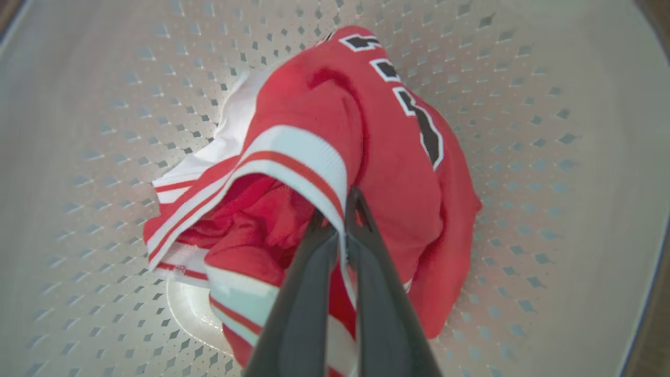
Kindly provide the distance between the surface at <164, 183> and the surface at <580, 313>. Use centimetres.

around 22.4cm

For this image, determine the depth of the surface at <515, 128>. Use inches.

around 6.2in

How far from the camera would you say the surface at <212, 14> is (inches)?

around 4.8in

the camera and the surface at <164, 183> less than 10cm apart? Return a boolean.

false

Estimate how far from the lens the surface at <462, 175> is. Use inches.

around 6.1in

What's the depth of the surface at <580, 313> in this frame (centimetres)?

around 10.7cm

